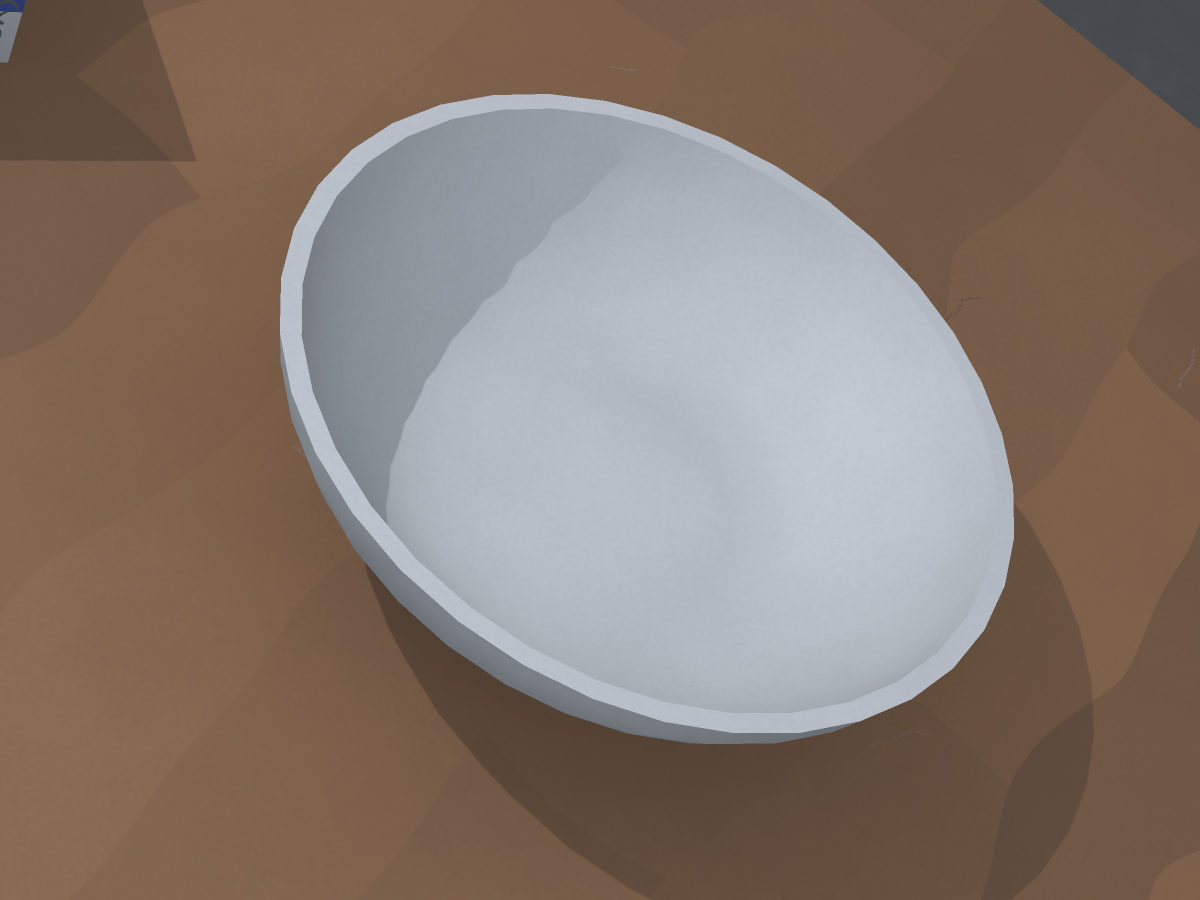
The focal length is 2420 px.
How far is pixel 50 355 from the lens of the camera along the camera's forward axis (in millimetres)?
341

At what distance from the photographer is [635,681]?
33.8cm

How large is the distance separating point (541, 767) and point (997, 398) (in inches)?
4.88

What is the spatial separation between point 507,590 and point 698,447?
0.047 m

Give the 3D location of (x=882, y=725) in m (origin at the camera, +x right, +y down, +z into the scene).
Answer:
(0.042, 0.041, 0.360)

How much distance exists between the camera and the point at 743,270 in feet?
1.260

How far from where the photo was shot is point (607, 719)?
0.310 meters

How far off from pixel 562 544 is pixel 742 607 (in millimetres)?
29

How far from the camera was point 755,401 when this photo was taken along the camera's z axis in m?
0.381

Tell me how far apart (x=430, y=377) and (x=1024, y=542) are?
10.4cm

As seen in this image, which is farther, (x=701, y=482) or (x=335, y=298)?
(x=701, y=482)

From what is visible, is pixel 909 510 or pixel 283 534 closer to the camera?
pixel 283 534

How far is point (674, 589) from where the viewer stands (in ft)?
1.163

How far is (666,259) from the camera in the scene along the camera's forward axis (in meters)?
0.384

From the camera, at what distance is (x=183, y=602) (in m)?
0.325

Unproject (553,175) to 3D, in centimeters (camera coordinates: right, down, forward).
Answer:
(-0.7, -4.2, 37.5)

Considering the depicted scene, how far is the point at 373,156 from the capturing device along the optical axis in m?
0.347

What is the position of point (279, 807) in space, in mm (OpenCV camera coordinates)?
(-41, 46, 312)

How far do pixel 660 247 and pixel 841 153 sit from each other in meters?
0.068

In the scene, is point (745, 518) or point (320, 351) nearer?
point (320, 351)

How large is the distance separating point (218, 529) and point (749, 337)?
9.5cm
